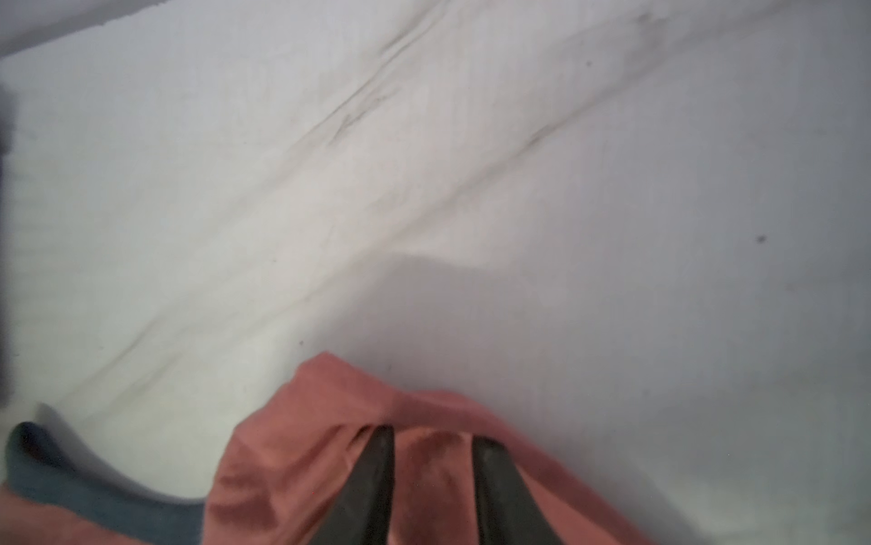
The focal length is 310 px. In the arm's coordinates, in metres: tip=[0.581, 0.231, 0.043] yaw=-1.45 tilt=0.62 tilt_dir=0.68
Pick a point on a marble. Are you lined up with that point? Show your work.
Marble: at (545, 205)
Where the gripper would land, going straight down: (439, 432)
Gap right in the picture ≈ 0.034 m
Gap up in the picture ≈ 0.070 m
Picture right, in the arm's axes = (cos(yaw), sin(yaw)) = (cos(-1.45), sin(-1.45)) = (0.121, -0.993)
Picture up, in the arm's axes = (-sin(yaw), cos(yaw)) = (0.993, 0.121)
Move = gap right × picture right + gap up × picture up = 0.034 × (0.121, -0.993) + 0.070 × (0.993, 0.121) = (0.074, -0.025) m
Goal = tip + move = (0.581, 0.231) + (0.074, -0.025) = (0.655, 0.206) m
Distance to move = √(0.074² + (-0.025)²) = 0.078 m
Lined up (within 0.02 m)? 0.078 ≥ 0.02, so no
